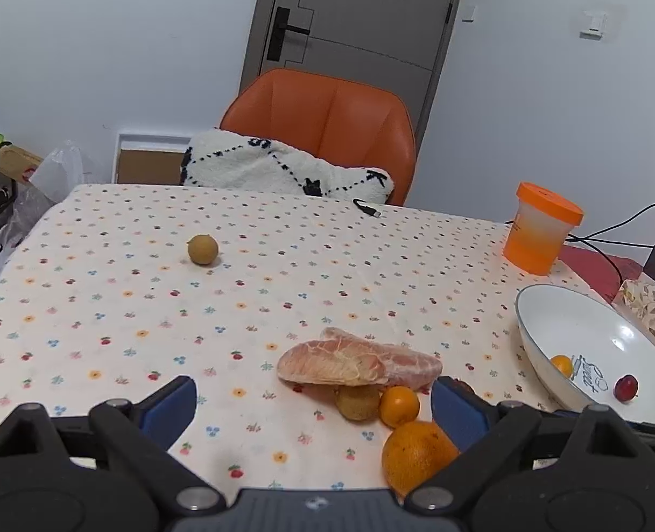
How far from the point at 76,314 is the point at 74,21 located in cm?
160.4

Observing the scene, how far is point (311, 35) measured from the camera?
4.858 feet

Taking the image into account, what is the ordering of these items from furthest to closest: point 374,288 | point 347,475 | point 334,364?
1. point 374,288
2. point 334,364
3. point 347,475

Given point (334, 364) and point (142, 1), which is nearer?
point (334, 364)

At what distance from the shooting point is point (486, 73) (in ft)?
4.600

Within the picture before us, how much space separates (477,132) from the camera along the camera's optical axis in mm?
1480

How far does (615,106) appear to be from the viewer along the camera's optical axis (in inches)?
34.08

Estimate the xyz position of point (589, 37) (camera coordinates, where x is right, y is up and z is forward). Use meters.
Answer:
(0.824, 0.730, 0.907)

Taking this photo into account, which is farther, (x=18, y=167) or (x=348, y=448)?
(x=18, y=167)

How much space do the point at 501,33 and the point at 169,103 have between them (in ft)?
4.500

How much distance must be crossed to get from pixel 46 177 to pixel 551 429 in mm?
1632

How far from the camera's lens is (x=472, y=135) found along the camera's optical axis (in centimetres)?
151.0

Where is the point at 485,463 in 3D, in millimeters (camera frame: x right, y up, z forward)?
(31, -38, 67)

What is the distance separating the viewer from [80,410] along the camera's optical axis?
0.590 feet

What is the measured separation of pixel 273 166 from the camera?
85.0 centimetres

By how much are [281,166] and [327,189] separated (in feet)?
0.378

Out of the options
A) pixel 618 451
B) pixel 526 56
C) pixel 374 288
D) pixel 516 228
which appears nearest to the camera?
pixel 618 451

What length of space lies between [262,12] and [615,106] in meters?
1.320

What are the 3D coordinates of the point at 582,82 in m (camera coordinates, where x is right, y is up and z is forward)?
(0.796, 0.582, 0.973)

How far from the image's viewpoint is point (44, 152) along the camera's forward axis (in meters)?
1.370

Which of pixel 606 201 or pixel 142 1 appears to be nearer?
pixel 606 201

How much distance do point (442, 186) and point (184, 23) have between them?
4.245ft

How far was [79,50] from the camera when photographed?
1221 millimetres
